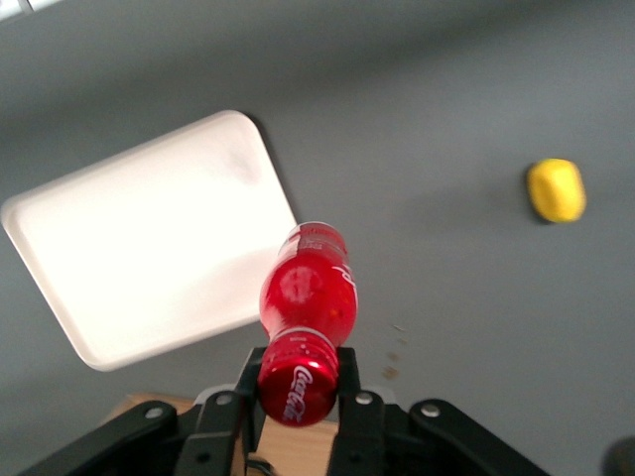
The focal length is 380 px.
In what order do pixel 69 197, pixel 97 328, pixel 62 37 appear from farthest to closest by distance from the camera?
pixel 97 328
pixel 69 197
pixel 62 37

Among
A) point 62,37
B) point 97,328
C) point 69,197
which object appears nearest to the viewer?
point 62,37

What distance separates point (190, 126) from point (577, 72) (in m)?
0.473

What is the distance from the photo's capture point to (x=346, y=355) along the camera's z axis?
0.465 feet

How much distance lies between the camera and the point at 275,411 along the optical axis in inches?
4.85

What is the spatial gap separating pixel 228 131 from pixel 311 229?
293 millimetres

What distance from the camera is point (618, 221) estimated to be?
19.36 inches

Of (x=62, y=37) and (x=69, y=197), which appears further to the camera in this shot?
(x=69, y=197)

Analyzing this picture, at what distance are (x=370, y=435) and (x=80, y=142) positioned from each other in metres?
0.540

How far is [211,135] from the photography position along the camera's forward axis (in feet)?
1.573

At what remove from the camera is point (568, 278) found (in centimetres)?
51.2

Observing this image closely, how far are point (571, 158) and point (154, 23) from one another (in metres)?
0.535

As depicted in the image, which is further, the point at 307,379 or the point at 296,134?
the point at 296,134

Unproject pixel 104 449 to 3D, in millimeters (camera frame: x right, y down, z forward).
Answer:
(-50, 49, 88)

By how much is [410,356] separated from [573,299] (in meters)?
0.237

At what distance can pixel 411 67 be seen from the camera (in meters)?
0.454

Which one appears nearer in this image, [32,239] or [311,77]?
[311,77]

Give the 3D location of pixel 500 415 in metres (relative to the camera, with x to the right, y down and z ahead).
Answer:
(0.267, 0.264, 0.566)

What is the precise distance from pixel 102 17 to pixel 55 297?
38.0cm

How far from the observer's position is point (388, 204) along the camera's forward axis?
1.625ft

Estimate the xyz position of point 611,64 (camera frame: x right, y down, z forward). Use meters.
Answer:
(0.342, -0.205, 0.447)

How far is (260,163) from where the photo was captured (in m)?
0.486

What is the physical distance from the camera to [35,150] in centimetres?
49.1
